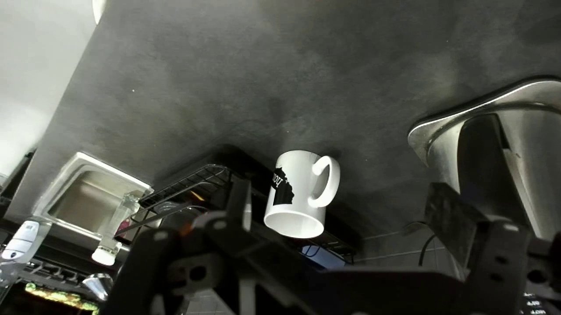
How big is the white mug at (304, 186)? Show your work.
Physical span ~ 13.3 cm
Edges: (293, 237), (312, 152)
Span in the image = sqrt((312 - 293)**2 + (237 - 152)**2) = 87 px
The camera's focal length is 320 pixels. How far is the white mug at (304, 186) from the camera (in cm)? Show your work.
Depth = focal length * physical span / span in the image = 320 * 13.3 / 87 = 48.9 cm
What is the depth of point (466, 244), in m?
0.128
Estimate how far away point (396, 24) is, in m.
0.308
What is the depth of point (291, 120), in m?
0.443
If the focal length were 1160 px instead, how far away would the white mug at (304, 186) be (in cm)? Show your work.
Depth = focal length * physical span / span in the image = 1160 * 13.3 / 87 = 177.3 cm
